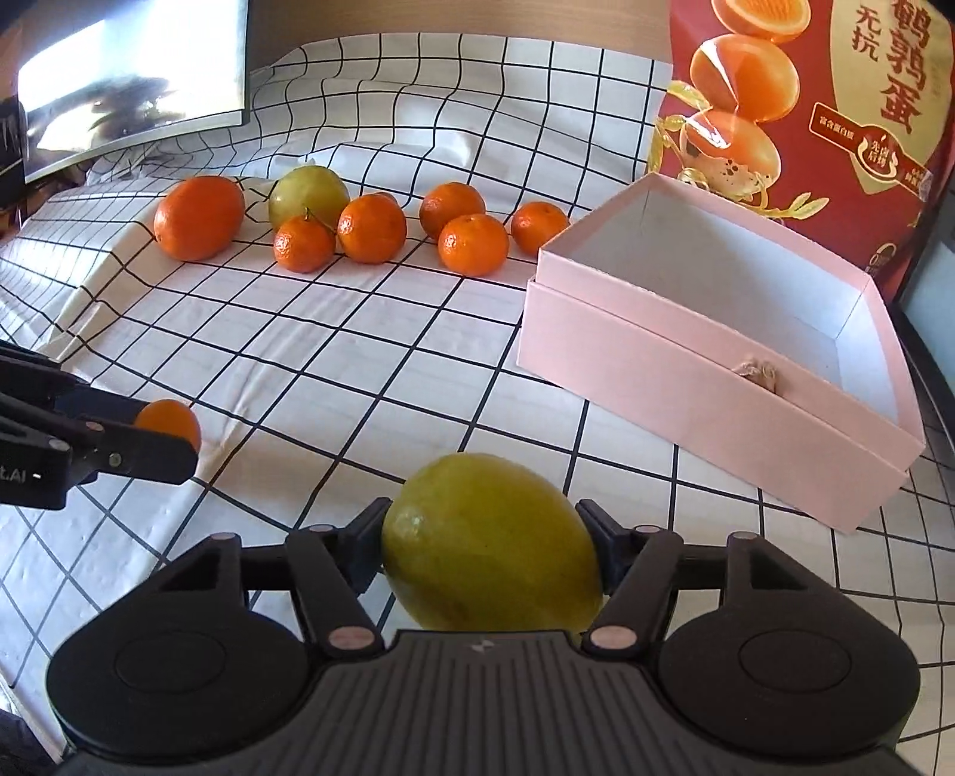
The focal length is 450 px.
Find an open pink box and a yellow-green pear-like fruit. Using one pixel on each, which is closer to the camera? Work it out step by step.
Open pink box: pixel (687, 406), depth ≈ 18.3 cm
Yellow-green pear-like fruit: pixel (490, 550), depth ≈ 9.3 cm
Comparison: 9.3 < 18.3
Closer to the camera: yellow-green pear-like fruit
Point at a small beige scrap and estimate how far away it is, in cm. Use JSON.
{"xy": [758, 373], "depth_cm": 15.4}
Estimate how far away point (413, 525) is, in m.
0.102
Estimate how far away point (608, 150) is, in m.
0.371
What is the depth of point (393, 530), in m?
0.105
